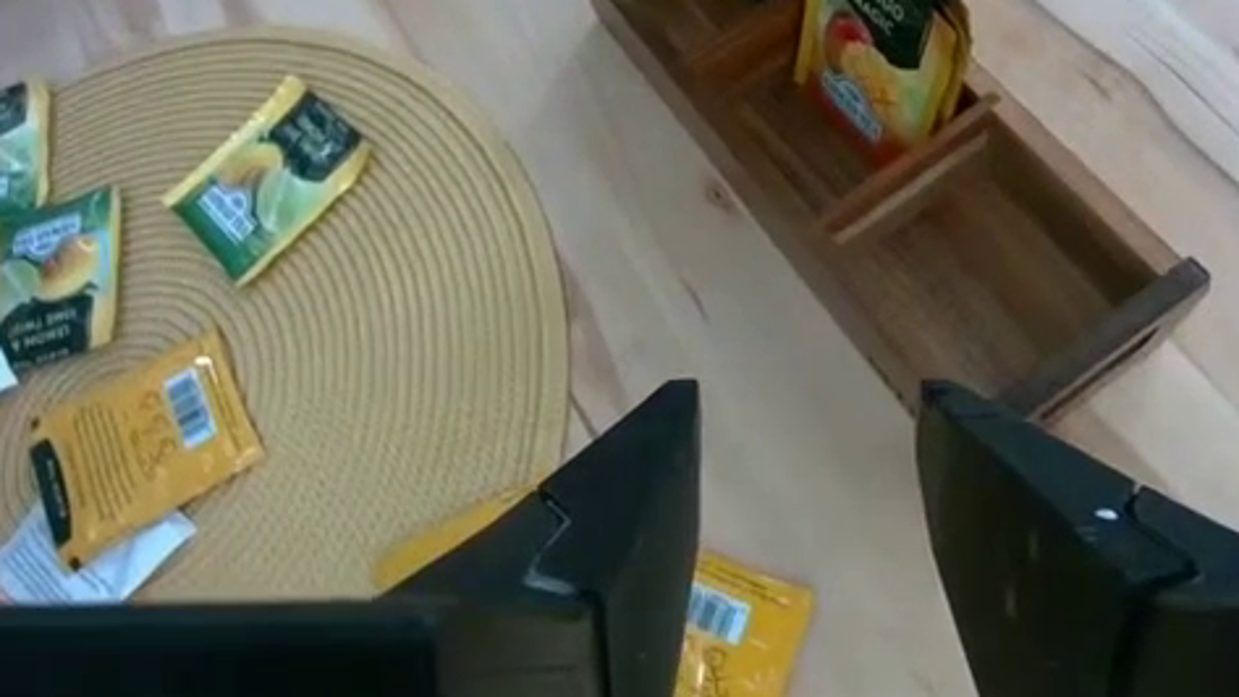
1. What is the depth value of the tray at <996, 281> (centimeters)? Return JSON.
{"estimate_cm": 28.3}
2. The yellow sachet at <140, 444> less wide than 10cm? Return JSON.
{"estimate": true}
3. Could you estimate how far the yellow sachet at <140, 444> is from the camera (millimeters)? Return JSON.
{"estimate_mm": 312}
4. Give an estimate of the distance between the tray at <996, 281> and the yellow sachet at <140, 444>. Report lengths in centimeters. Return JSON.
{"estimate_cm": 31.2}
